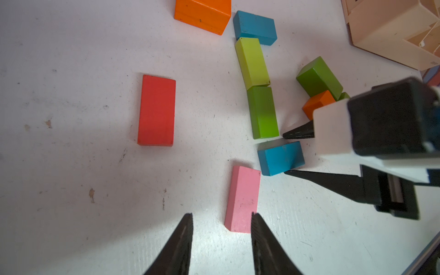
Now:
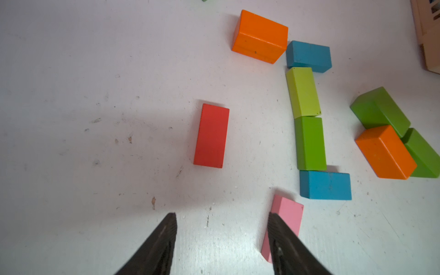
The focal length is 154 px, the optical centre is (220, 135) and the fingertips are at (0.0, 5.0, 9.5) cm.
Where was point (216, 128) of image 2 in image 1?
[162, 102]
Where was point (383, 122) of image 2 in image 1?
[323, 89]
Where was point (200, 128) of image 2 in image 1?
[142, 103]
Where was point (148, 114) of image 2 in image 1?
[72, 91]
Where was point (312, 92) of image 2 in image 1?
[261, 62]
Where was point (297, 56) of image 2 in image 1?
[244, 26]
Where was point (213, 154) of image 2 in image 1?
[161, 131]
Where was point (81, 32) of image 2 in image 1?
out of view
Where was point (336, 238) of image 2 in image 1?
[292, 197]
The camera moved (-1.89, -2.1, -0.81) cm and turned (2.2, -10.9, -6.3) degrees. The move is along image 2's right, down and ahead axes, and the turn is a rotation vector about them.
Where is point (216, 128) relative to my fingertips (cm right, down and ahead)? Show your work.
Match in image 1: (162, 102)
Lens distortion: small, but non-square pixels can throw off triangulation
Depth by eye ≈ 16.0 cm
Right of the camera = (x − centre x) × depth ÷ focal length = (216 − 220) × 16.0 ÷ 154 = -0.4 cm
Down from the camera = (y − centre y) × depth ÷ focal length = (128 − 135) × 16.0 ÷ 154 = -0.7 cm
From the fingertips = (right, down, depth) − fingertips = (-0.4, -0.7, 16.0) − (0.0, 5.0, 9.5) = (-0.4, -5.7, 6.5) cm
Between the fingers? no
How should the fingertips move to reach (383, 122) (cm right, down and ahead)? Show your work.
Match in image 1: (323, 89)
Lens distortion: small, but non-square pixels can throw off triangulation
Depth by eye ≈ 20.2 cm
Right of the camera ≈ 21.5 cm
Down from the camera ≈ -1.5 cm
From the fingertips = (right, down, depth) − fingertips = (21.5, -1.5, 20.2) − (0.0, 5.0, 9.5) = (21.5, -6.5, 10.7) cm
Between the fingers? no
